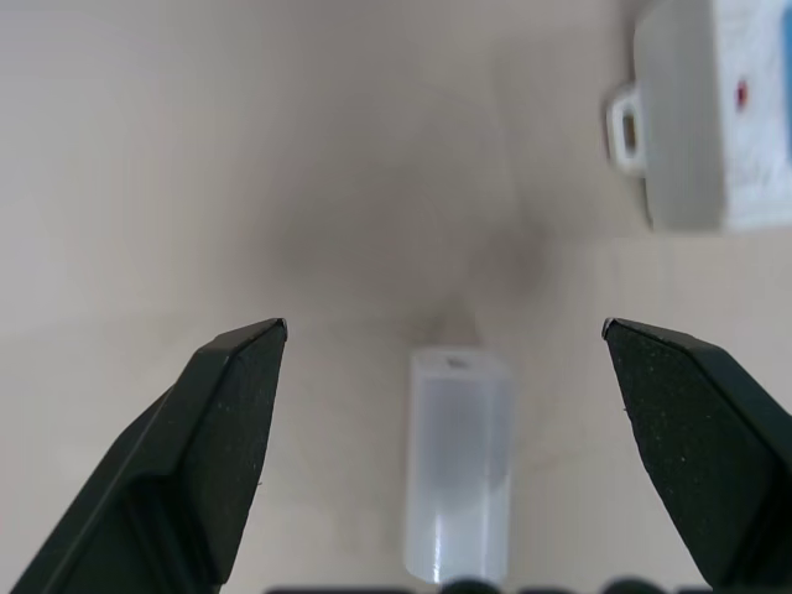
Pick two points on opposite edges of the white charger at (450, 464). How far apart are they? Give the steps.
True size ≈ 2.7 cm
Endpoints: (408, 463), (511, 467)
Size in pixels = √((511 − 408)² + (467 − 463)²) = 103 px
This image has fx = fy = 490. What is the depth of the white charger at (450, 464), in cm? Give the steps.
Depth = focal length × true size ÷ size in pixels = 490 × 2.7 ÷ 103 = 12.8 cm
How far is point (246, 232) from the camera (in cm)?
13.0
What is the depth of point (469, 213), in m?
0.133
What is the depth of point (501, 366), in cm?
13.0
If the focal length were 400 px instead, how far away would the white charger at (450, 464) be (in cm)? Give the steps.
Depth = focal length × true size ÷ size in pixels = 400 × 2.7 ÷ 103 = 10.5 cm
